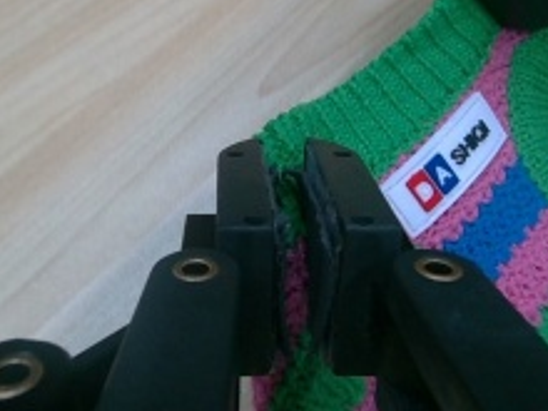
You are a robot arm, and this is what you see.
Question: What's the z-distance of the spot at [357, 110] from the camera?
Answer: 11.7 centimeters

Question: Does the gap between the lens and the spot at [63, 232] exceed 7 centimeters?
Answer: Yes

Question: Estimate depth: the white label.
Answer: 12.1 centimeters

